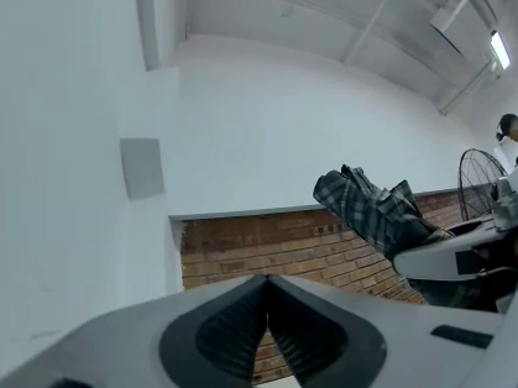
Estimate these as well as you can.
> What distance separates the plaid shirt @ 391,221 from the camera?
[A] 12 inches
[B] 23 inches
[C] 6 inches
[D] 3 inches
[C] 6 inches
